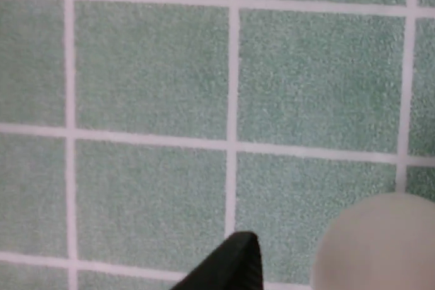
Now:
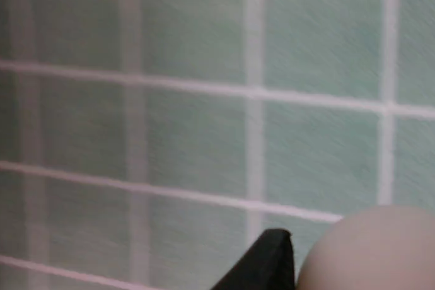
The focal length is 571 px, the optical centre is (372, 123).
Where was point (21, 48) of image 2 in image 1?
out of view
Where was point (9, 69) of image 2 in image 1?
out of view
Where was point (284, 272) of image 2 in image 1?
on the gripper
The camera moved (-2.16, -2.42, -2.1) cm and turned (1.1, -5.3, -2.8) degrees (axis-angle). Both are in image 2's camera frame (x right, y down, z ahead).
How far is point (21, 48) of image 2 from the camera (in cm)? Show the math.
Same point in image 1: out of view, so can't triangulate
Depth by eye ≈ 19.0 cm
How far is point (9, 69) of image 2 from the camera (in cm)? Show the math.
Same point in image 1: out of view, so can't triangulate
Depth by eye ≈ 19.3 cm
